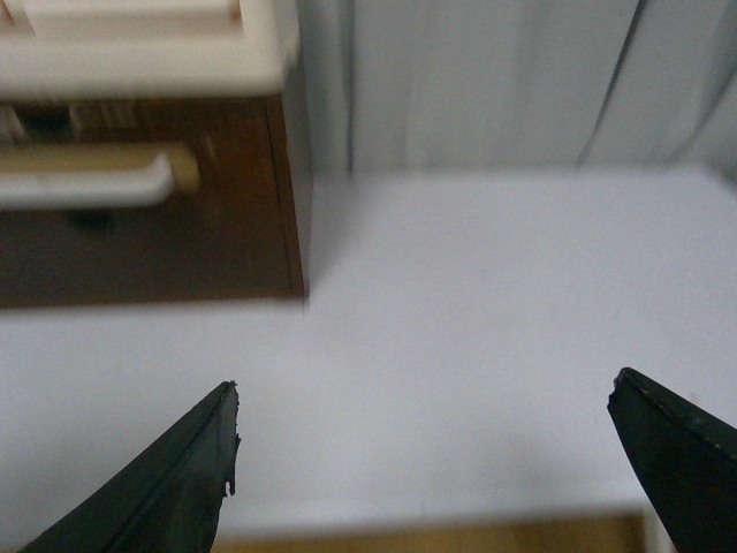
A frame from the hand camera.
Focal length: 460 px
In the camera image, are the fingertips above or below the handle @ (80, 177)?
Below
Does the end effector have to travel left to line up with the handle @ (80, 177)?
Yes
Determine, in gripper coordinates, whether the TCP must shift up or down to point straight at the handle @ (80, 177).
Down
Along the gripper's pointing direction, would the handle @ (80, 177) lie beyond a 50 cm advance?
No
